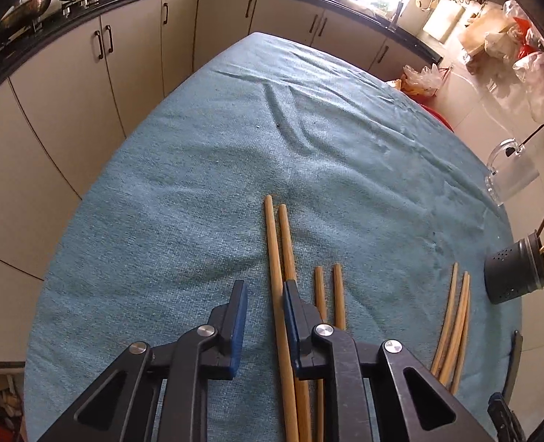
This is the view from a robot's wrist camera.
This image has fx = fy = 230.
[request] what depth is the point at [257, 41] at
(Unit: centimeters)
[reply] 29.9 cm
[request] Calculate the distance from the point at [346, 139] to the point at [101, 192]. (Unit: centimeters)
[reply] 22.9 cm
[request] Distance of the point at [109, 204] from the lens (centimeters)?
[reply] 12.4 cm
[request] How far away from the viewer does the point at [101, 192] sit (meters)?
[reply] 0.125 m
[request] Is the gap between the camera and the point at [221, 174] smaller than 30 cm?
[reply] yes
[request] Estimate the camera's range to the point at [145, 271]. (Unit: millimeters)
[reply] 115 mm
